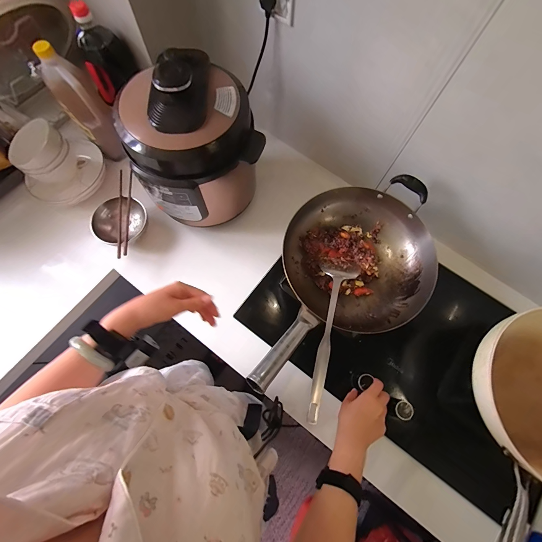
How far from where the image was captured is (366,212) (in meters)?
0.659

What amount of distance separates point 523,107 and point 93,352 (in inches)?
32.43

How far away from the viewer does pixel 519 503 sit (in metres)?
0.429

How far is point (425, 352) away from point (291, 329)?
48.6cm

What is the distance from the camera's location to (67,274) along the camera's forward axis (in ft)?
3.677

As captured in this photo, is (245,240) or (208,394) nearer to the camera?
(208,394)

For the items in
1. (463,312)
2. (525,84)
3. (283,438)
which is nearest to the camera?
(525,84)

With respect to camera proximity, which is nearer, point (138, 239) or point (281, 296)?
point (138, 239)

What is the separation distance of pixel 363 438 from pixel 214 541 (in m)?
0.357

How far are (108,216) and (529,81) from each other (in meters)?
0.892

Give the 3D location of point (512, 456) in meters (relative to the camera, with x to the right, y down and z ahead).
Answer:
(0.415, 0.318, 0.472)

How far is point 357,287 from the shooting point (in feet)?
2.047

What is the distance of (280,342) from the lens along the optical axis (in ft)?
1.591

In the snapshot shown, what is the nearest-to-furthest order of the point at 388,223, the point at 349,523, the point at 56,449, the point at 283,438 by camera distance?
the point at 56,449 → the point at 349,523 → the point at 388,223 → the point at 283,438

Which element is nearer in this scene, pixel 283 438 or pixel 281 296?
pixel 281 296

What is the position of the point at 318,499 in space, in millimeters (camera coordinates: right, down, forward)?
(71, 346, 417)

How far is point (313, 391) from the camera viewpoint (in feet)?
1.473

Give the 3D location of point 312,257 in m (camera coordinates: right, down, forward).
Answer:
(0.097, -0.031, 0.636)

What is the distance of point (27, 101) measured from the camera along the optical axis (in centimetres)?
82.7

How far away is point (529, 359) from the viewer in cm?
56.0

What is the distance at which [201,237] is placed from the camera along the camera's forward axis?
29.91 inches

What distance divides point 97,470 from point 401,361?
0.809 metres

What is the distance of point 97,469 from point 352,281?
539mm
